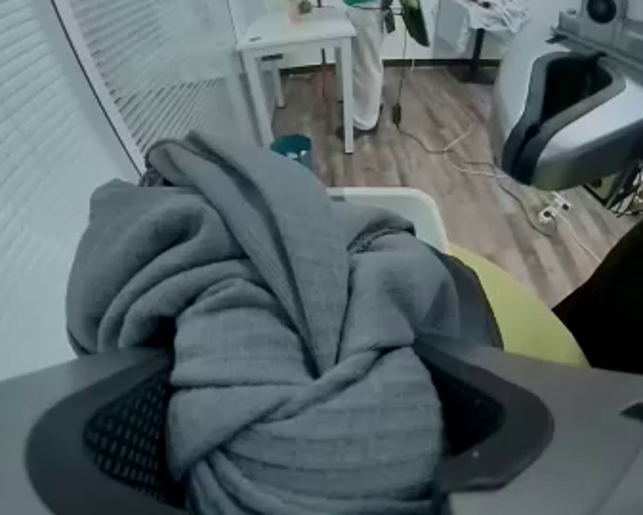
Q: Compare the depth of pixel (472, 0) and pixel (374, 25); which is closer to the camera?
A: Pixel (374, 25), it seems.
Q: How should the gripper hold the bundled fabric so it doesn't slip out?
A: Firmly, from both sides
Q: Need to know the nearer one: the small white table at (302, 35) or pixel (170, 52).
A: I'd say pixel (170, 52).
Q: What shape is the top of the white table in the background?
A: Rectangular
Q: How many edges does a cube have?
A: 12 edges
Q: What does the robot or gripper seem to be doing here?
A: It seems to be picking up or moving a bundle of grey cloth.
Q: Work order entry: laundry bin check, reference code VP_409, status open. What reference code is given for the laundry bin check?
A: VP_409
